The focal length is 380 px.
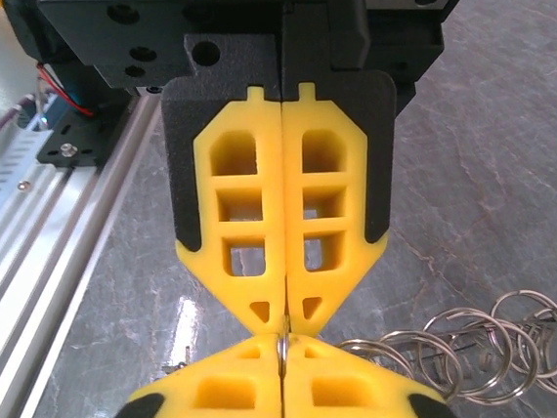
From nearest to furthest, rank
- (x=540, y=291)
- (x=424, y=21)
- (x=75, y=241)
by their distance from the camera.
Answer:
(x=424, y=21) < (x=540, y=291) < (x=75, y=241)

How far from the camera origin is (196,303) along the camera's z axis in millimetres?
256

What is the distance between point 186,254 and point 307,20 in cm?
6.1

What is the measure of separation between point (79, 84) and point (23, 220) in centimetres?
13.9

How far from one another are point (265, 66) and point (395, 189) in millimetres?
235

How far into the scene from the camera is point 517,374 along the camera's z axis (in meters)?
0.199

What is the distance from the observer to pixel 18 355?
250mm

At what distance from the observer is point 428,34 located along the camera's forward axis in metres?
0.111

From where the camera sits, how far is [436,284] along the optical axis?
24.5 centimetres

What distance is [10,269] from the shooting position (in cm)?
29.5

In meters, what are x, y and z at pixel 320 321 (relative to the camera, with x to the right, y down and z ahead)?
(0.011, 0.029, 0.097)

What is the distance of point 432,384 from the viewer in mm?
200

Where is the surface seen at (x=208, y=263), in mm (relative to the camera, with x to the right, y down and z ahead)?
(-17, 13, 91)

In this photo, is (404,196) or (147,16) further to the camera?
(404,196)

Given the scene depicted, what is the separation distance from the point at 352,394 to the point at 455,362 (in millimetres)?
150

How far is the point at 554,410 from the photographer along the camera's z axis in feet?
0.633

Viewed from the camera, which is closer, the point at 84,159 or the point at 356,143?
the point at 356,143

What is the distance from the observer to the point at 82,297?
27.1 centimetres

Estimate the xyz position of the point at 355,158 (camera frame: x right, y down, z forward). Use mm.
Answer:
(18, -12, 90)

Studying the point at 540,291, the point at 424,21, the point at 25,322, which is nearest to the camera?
the point at 424,21

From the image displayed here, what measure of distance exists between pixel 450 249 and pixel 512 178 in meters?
0.089

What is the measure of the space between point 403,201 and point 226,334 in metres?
0.162
